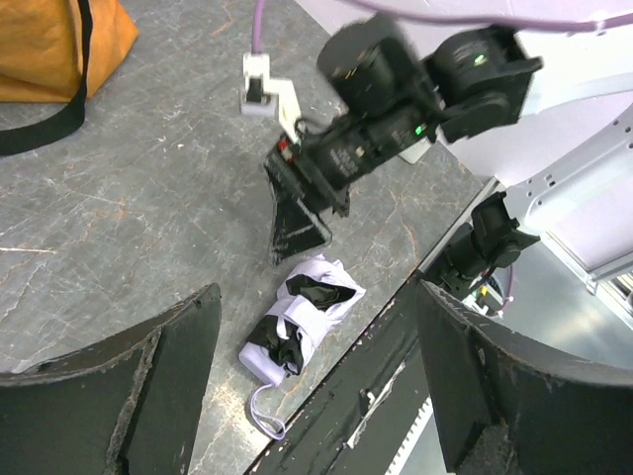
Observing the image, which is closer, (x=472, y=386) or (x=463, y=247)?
(x=472, y=386)

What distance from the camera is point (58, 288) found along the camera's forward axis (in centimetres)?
37.7

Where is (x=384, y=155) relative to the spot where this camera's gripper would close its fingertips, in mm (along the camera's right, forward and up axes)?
(59, 209, 96)

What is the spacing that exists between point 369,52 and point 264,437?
0.365 metres

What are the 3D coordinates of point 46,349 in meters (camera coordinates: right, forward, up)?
(-0.251, 0.349, -0.101)

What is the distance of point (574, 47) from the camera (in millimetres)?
299

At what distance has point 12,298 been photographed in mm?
357

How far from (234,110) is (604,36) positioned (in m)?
0.474

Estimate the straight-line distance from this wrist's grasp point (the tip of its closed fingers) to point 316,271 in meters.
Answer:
0.294

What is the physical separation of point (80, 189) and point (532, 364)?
489 mm

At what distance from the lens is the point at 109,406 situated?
0.224 ft

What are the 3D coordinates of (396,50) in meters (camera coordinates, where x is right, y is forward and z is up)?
(0.054, 0.282, 0.138)

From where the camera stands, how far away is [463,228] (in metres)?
0.705

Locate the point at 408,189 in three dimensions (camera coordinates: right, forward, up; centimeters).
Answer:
(15.6, 69.9, 8.9)

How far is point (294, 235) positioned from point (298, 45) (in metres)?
0.560

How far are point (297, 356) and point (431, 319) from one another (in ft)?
0.936

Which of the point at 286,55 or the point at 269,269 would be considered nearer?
the point at 269,269

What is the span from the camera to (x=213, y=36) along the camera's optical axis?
67.9 centimetres

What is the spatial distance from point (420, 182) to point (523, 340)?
2.182ft

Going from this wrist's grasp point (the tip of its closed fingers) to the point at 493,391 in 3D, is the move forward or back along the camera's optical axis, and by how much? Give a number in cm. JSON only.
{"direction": "back", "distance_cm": 6.9}

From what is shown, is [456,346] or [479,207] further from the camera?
[479,207]

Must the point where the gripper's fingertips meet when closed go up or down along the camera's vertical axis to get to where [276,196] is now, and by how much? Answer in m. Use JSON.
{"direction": "up", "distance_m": 0.059}

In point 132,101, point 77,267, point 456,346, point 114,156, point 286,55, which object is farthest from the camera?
point 286,55

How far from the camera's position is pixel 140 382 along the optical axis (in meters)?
0.080

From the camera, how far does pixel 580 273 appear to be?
798 millimetres

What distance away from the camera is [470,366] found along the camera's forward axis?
9.1 centimetres

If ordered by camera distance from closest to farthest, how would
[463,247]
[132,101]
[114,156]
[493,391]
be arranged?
[493,391] → [114,156] → [132,101] → [463,247]
